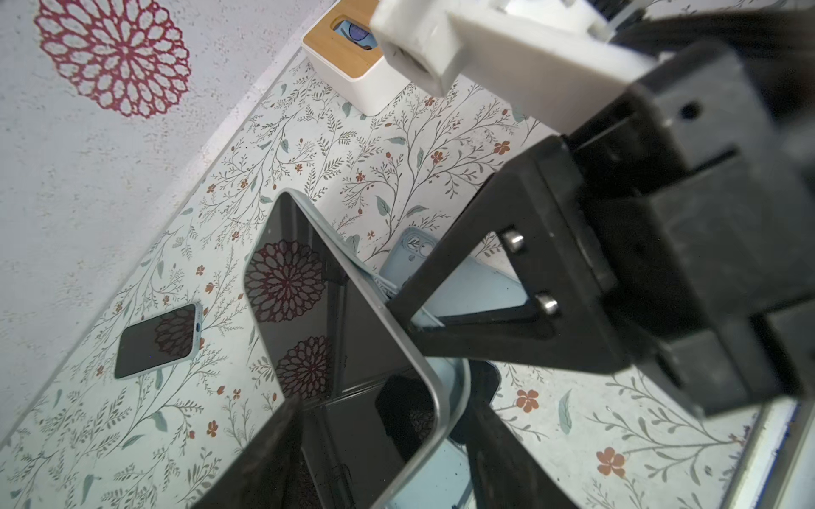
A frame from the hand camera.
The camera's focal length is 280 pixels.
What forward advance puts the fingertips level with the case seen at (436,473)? about 0.079 m
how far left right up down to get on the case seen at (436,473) right by 0.048 m and down by 0.184 m
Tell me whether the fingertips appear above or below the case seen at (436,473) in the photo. above
